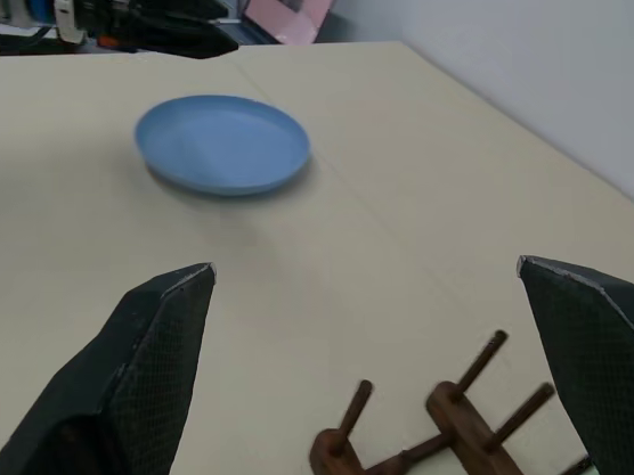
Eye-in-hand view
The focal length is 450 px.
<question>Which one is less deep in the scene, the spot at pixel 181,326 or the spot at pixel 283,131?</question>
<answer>spot at pixel 181,326</answer>
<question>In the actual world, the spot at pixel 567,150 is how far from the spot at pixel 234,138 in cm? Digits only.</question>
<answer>51.8</answer>
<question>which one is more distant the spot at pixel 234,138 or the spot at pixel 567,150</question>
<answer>spot at pixel 567,150</answer>
